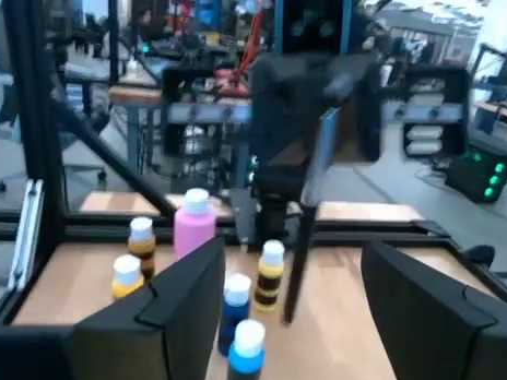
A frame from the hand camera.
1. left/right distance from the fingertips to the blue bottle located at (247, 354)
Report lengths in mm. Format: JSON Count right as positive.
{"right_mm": -26}
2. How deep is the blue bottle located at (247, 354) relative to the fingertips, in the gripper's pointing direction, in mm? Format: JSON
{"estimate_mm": 155}
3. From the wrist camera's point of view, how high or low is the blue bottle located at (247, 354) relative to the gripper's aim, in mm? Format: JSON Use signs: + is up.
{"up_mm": -195}
